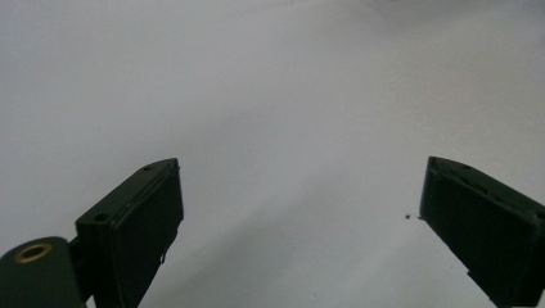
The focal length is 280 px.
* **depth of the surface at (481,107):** 8 in.
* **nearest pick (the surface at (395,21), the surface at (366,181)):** The surface at (366,181).
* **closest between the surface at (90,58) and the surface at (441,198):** The surface at (441,198).
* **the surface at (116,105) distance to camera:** 7 in.
